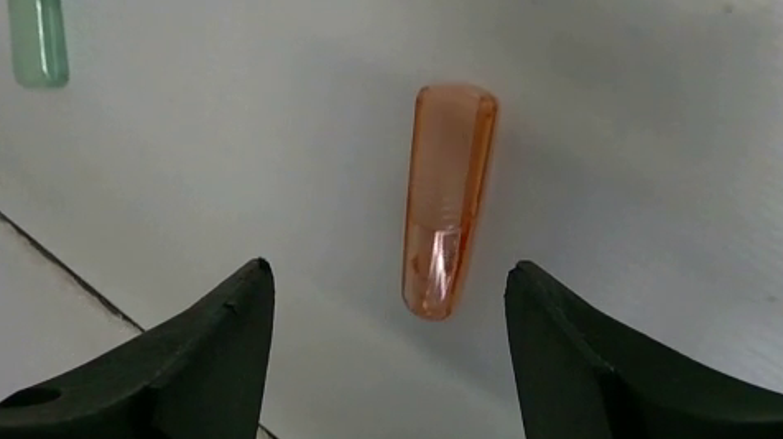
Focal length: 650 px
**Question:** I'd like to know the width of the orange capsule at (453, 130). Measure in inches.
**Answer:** about 0.9 inches

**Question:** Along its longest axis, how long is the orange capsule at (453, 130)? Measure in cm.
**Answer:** about 8.5 centimeters

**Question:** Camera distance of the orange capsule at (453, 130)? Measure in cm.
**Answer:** about 21.5 centimeters

